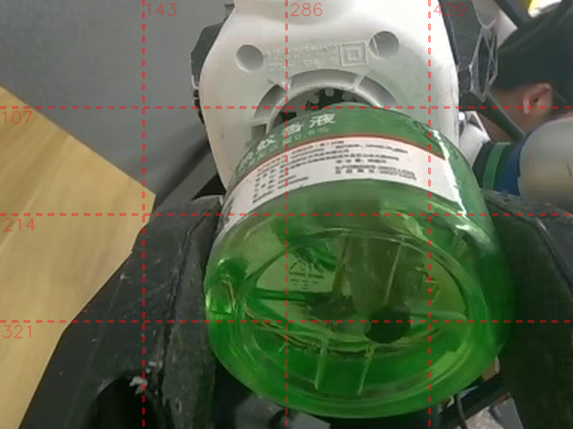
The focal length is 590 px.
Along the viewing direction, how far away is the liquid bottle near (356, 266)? 7.9 centimeters
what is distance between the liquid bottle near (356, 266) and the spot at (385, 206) 0.9 centimeters
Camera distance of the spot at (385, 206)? 8.0 centimeters
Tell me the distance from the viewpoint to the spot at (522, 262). 7.7 centimeters
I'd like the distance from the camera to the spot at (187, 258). 7.8 centimeters
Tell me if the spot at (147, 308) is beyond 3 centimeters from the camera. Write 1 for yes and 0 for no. 1
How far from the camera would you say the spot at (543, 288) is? 7.1 centimeters
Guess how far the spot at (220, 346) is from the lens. 8.6 centimeters
